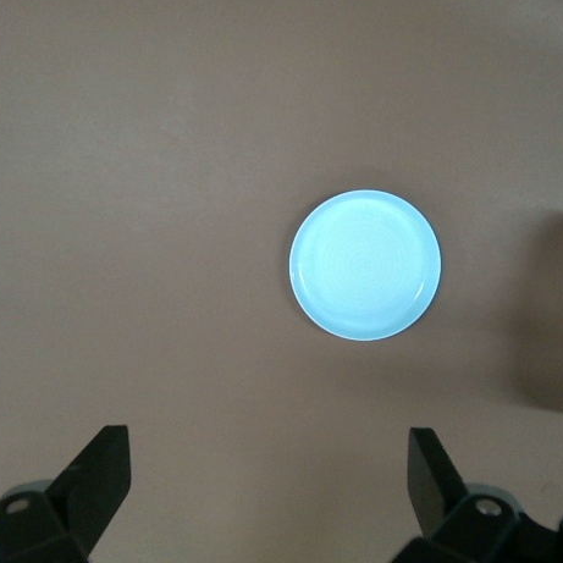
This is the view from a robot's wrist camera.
Input: How far do the arm's fingertips sit from the light blue plate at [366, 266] (millimeters)?
Output: The fingertips are 444 mm from the light blue plate.
